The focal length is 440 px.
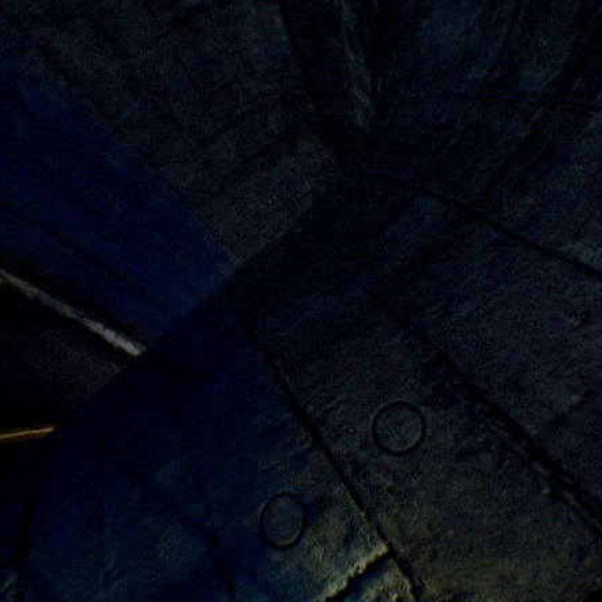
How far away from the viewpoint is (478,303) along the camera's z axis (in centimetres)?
103

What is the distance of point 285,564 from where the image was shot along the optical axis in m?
0.90

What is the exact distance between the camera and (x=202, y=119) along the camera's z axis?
11.8ft

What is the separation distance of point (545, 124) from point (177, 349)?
51.8 inches

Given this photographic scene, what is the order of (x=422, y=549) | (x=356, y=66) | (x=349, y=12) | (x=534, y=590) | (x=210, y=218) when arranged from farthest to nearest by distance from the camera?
(x=210, y=218)
(x=356, y=66)
(x=349, y=12)
(x=422, y=549)
(x=534, y=590)

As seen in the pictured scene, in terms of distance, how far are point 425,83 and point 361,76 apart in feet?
4.92

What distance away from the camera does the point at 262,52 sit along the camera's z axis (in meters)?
3.27

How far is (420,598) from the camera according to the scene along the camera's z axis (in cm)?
77

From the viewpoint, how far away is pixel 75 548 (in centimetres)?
118

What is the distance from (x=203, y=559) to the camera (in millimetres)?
983

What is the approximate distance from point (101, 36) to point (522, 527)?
323 cm

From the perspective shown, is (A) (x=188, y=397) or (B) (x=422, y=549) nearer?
(B) (x=422, y=549)

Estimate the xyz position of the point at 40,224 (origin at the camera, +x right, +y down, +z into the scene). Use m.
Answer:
(-2.07, -0.61, 3.35)

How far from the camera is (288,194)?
4.50 metres

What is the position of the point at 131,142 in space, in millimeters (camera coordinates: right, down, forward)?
(-1338, -1241, 3364)

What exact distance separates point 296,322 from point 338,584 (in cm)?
66

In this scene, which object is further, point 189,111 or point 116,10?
point 189,111

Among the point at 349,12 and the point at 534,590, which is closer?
the point at 534,590

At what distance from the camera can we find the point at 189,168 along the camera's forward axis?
3.83 m

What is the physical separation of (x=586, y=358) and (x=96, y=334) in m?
4.27

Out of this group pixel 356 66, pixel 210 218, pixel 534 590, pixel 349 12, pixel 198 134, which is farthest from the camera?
pixel 210 218

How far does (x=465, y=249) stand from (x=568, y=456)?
1.72ft

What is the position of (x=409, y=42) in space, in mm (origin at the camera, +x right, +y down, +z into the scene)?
(433, -1050, 1817)
